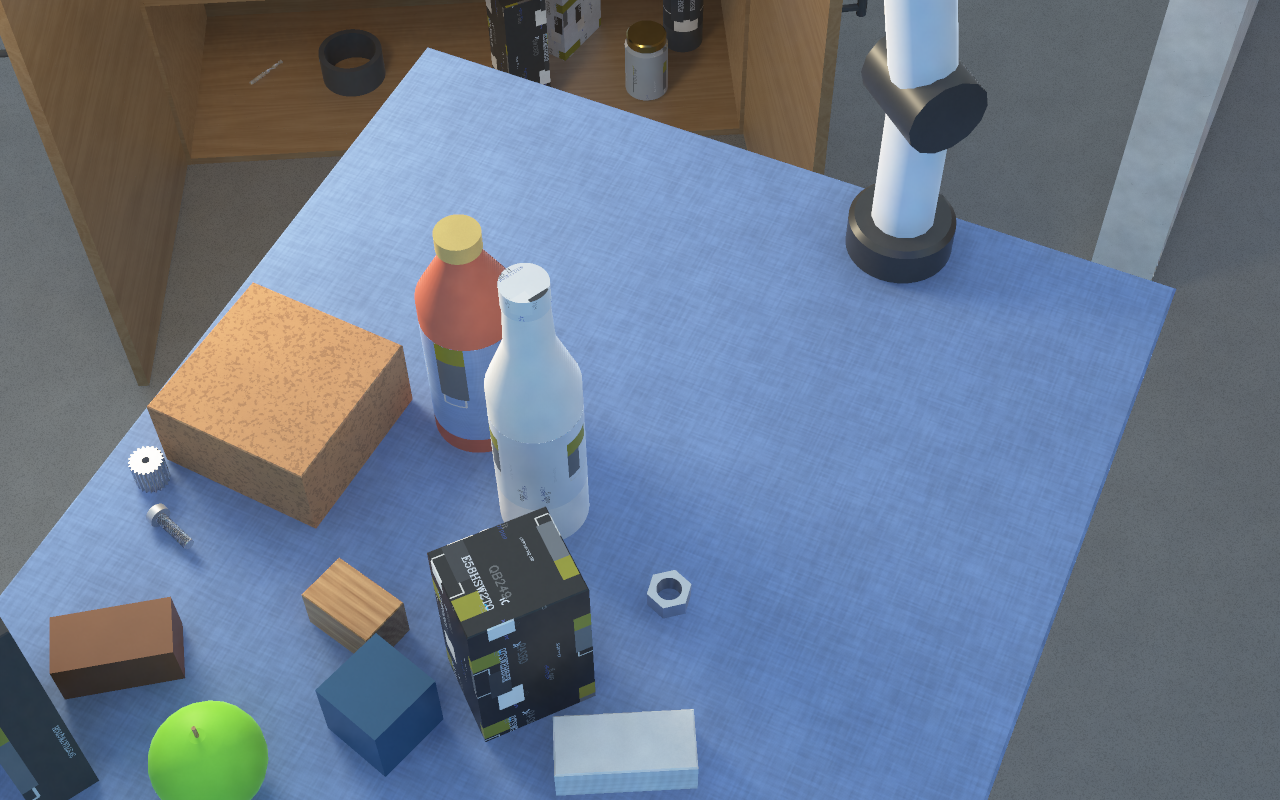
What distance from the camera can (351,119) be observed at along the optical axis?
2569 millimetres

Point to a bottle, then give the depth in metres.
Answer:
(460, 330), 1.104 metres

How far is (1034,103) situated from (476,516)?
1.66 m

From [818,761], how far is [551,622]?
19.7 centimetres

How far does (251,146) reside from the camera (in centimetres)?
253.8

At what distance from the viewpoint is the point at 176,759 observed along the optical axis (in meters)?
1.01

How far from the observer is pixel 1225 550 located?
84.00 inches

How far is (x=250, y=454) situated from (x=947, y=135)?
50.8cm

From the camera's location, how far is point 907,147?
3.958 ft

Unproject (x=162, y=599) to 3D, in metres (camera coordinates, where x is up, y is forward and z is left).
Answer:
(-0.125, 1.104, 0.300)

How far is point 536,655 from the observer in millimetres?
1026

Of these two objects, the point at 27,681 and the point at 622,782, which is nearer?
the point at 27,681

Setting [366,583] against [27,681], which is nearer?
[27,681]

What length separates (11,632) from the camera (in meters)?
1.13

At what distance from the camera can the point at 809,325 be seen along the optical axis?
127.5 cm

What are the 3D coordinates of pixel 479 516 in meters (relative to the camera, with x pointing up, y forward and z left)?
(-0.078, 1.180, 0.108)

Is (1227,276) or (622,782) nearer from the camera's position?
(622,782)

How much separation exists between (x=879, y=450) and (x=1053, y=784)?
2.929 feet
